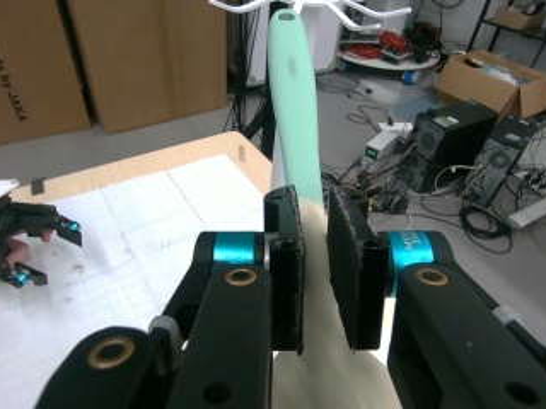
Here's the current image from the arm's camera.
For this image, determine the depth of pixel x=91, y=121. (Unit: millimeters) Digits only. 2078
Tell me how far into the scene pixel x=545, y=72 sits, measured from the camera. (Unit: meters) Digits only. 2.472
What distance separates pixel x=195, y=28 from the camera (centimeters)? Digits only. 190.1
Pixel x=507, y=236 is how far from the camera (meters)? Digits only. 1.612
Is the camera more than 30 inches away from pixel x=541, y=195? Yep
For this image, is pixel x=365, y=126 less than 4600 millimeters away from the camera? Yep
